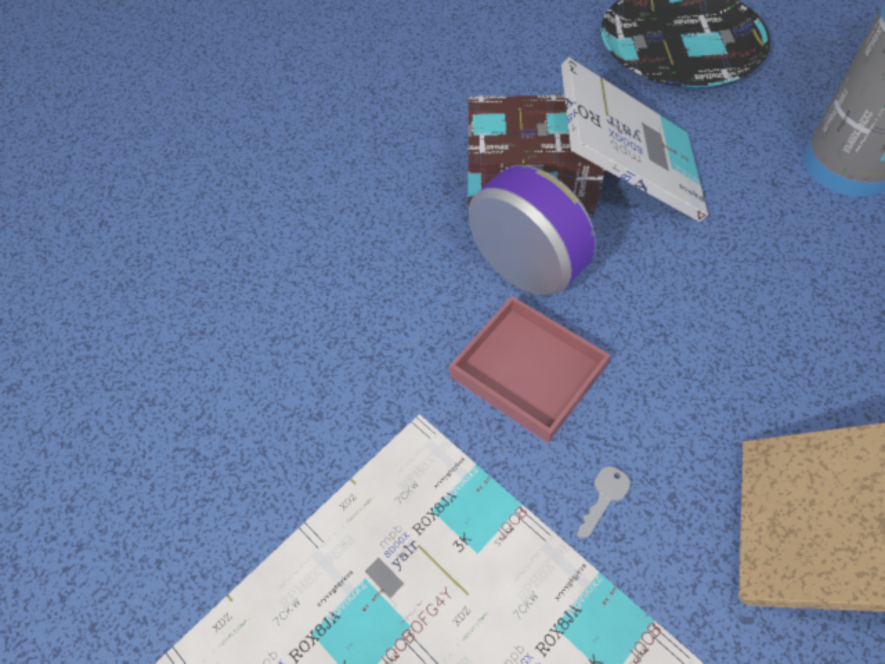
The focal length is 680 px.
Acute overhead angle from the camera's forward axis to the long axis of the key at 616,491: 40°
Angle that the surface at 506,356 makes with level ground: 0°
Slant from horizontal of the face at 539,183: 0°
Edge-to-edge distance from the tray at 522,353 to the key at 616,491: 3.4 cm
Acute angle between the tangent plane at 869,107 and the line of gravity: 0°
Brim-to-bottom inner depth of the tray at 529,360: 1.2 cm
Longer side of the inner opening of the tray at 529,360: 7.1 cm
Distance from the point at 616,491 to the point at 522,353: 10.6 cm
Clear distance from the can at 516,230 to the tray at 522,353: 1.3 cm
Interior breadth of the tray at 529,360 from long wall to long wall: 6.3 cm
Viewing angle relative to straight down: 32°
